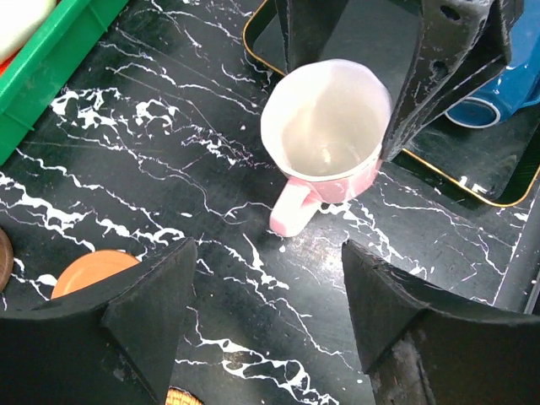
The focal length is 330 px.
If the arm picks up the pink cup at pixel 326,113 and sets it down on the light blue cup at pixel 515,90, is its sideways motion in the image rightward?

yes

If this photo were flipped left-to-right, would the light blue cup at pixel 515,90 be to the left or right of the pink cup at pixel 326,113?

left

